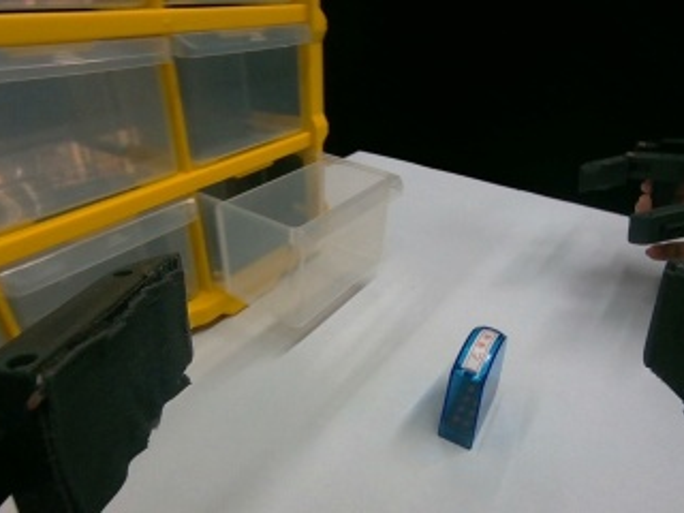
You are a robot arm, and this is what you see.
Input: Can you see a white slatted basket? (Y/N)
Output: N
Input: Estimate the real-world distance between point (289, 276) and point (648, 219). Report lengths in millimetres.
Output: 241 mm
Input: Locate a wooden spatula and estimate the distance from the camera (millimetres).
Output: This photo doesn't show any wooden spatula.
Input: Give the pixel coordinates of the blue box.
Output: (473, 385)
